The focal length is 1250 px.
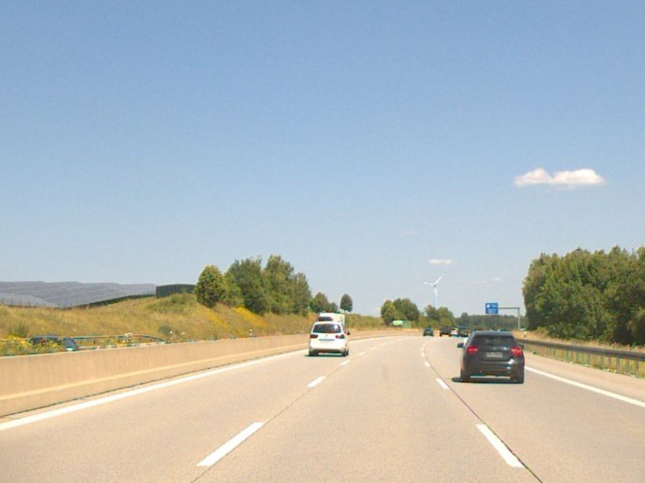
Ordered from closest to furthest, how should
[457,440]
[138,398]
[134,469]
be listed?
[134,469] < [457,440] < [138,398]

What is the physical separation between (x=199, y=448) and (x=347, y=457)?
2027 millimetres

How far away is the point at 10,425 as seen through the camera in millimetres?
18539

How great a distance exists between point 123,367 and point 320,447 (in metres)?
15.1

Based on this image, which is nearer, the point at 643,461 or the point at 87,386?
the point at 643,461

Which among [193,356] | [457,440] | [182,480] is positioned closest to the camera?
[182,480]

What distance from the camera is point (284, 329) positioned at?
77.2 metres

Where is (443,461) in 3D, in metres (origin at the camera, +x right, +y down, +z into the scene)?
(1.38, 2.38, 14.03)

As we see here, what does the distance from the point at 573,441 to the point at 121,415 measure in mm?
7807

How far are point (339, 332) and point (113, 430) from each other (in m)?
41.8

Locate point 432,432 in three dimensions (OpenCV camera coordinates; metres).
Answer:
(1.58, 2.61, 17.74)

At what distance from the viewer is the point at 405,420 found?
65.3 feet

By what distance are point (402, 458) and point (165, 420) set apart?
6.27 meters

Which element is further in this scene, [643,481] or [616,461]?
[616,461]

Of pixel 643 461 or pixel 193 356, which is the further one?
pixel 193 356

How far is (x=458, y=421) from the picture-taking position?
19.9 meters

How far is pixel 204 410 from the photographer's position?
21.7m

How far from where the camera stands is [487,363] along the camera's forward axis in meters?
33.3

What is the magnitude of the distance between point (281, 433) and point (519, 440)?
11.0ft

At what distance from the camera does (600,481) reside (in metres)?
12.2

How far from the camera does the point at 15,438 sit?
1635 centimetres

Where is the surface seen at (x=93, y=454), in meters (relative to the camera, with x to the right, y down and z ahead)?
(-2.65, 2.36, 14.62)

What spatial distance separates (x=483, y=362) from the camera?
33468mm
